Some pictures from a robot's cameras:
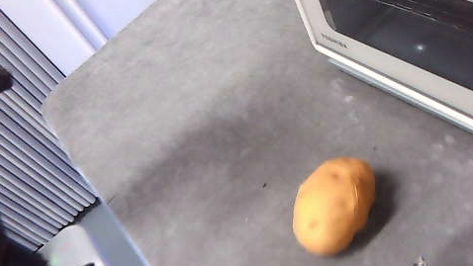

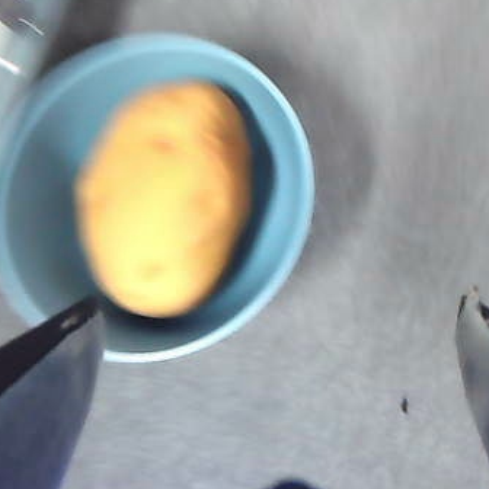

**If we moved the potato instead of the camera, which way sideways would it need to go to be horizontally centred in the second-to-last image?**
Left.

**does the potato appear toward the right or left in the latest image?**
Left.

